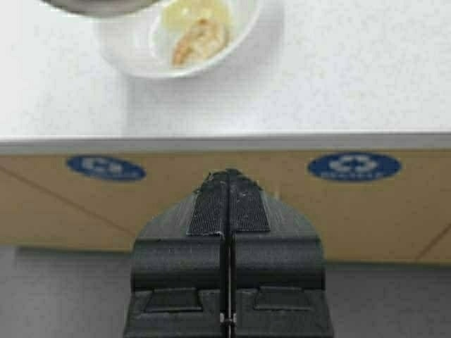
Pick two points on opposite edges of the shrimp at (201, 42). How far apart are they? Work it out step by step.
Actual span ≈ 5.5 cm
Opposite edges: (178, 66), (221, 23)
Apparent span = sqrt((221 - 178)^2 + (66 - 23)^2) = 61 px
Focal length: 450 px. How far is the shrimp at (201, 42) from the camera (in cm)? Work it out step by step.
Distance = focal length * actual span / apparent span = 450 * 5.5 / 61 = 40.6 cm
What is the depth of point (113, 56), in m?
0.392
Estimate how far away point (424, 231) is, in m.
0.725
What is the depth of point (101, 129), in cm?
41.3
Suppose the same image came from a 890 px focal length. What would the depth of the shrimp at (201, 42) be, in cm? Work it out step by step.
Distance = focal length * actual span / apparent span = 890 * 5.5 / 61 = 80.2 cm
